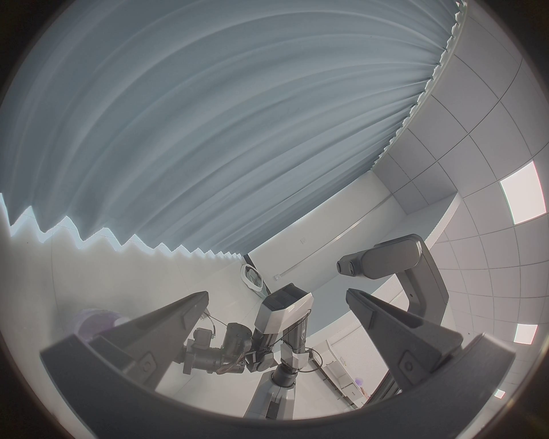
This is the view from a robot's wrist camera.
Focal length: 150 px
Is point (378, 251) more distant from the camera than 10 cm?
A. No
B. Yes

B

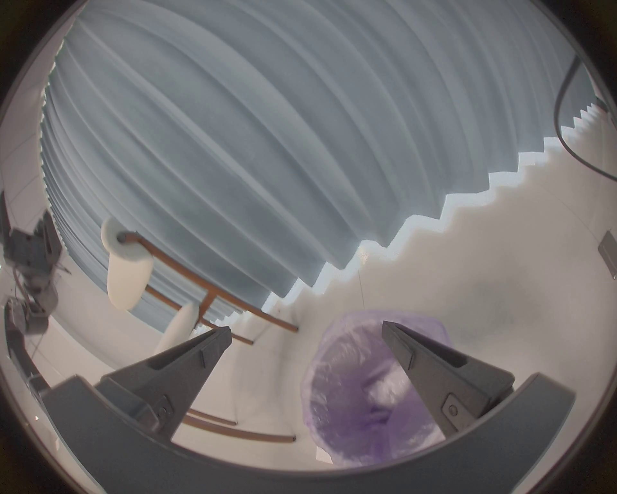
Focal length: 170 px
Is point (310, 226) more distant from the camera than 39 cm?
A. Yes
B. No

A

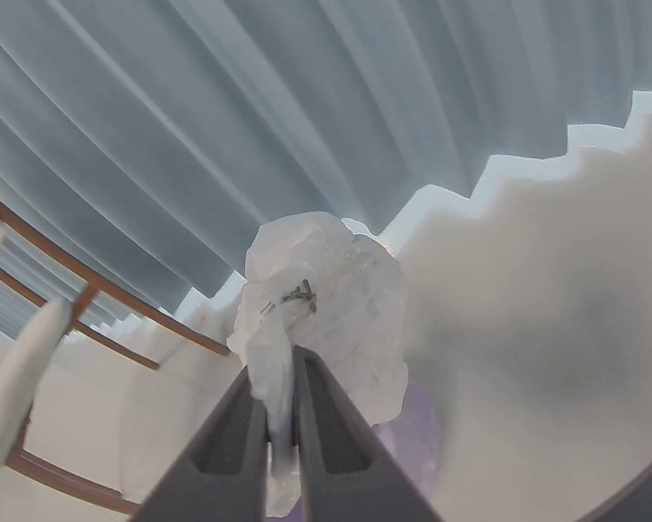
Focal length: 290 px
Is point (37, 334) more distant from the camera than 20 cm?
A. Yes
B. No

A

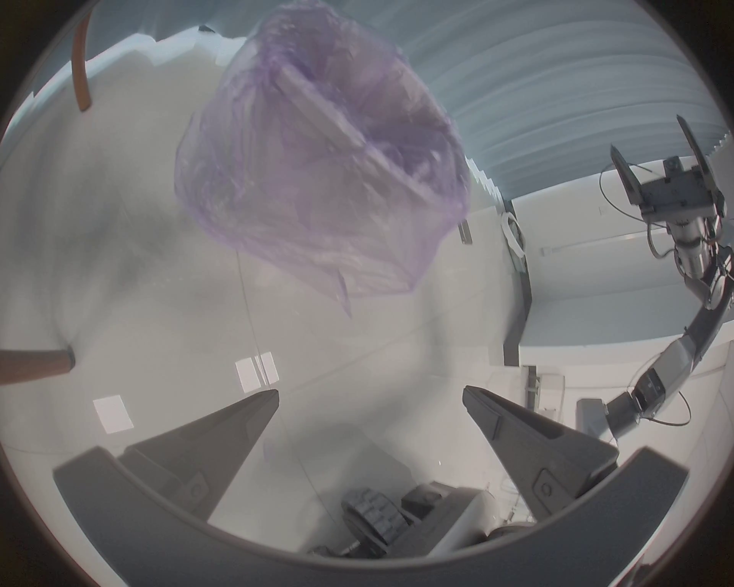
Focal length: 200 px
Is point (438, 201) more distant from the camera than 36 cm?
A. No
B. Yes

A

